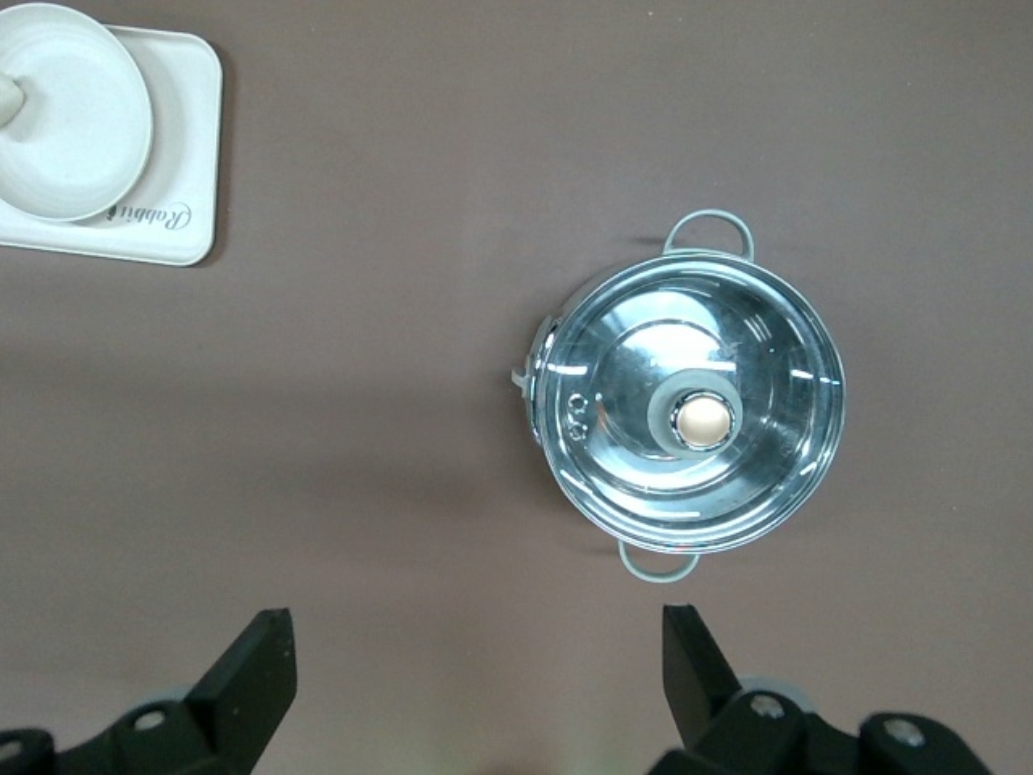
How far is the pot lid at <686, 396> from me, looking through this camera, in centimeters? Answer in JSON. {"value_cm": 44.3}
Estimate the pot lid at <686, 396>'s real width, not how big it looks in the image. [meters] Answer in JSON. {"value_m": 0.238}
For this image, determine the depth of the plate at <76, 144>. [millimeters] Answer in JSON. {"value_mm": 620}
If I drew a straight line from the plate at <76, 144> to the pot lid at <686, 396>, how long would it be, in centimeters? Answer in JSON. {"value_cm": 64.1}
